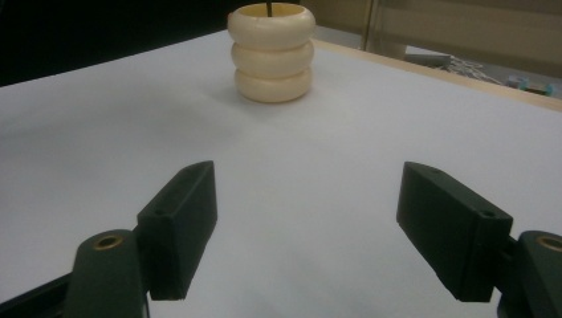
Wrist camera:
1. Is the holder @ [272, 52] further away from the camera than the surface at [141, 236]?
yes
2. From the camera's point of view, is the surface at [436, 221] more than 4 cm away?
yes
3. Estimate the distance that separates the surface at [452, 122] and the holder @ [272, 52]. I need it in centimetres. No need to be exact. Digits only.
22
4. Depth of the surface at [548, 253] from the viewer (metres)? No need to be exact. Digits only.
0.06
